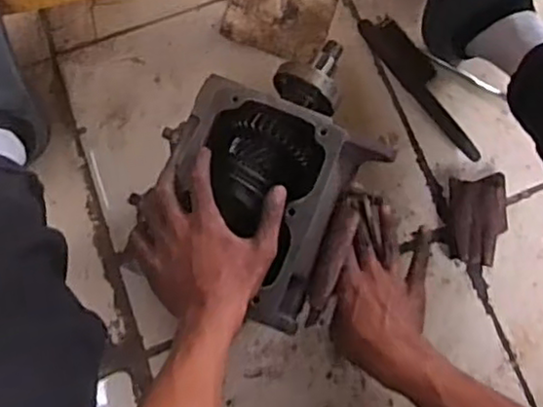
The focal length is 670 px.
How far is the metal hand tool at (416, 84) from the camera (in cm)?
88.2
